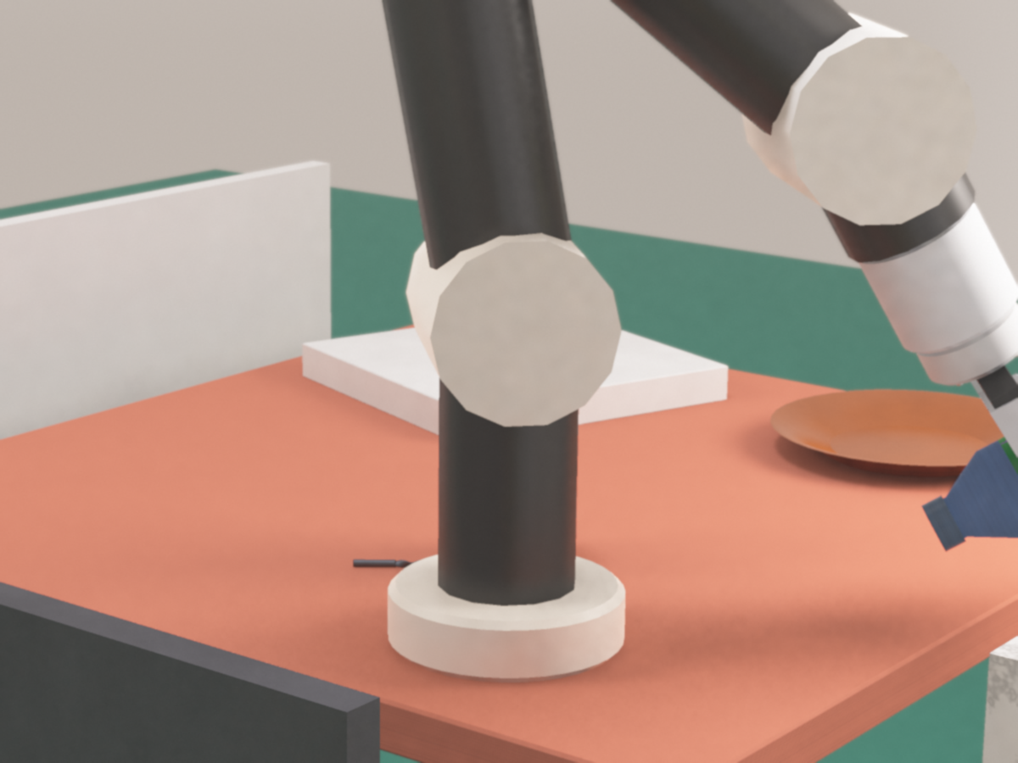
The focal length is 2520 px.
> what is distance of pixel (321,166) to the camera
2.25m.
> the depth at the plate at (891,430)?
1.84m.
> Camera-to-pixel (949,654) range?
1.44m.
> What depth would a depth sensor at the camera report for pixel (522,677)?
1.35m.
> what depth is pixel (189,535) at
1.59m.
